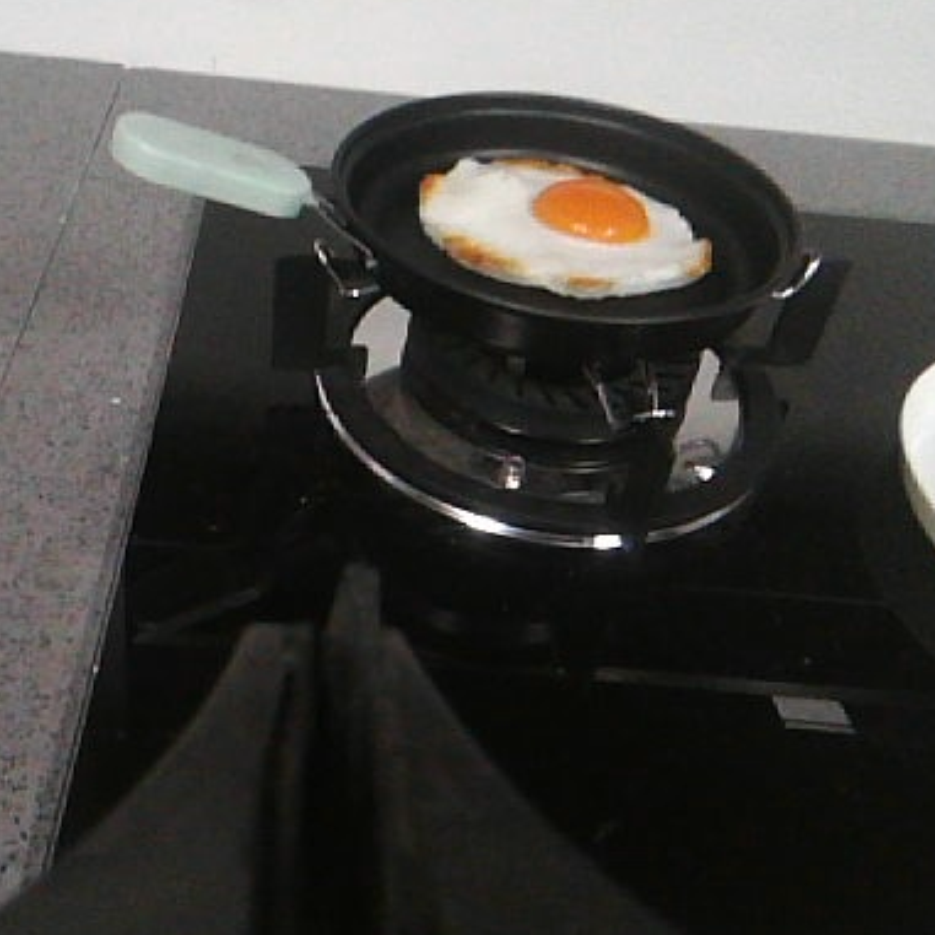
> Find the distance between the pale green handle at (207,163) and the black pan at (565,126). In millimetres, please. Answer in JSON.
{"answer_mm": 178}
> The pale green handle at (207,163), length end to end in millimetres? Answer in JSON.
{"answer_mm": 65}
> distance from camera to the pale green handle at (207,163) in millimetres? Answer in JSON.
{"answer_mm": 366}
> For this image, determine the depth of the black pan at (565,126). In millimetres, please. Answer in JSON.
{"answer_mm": 480}
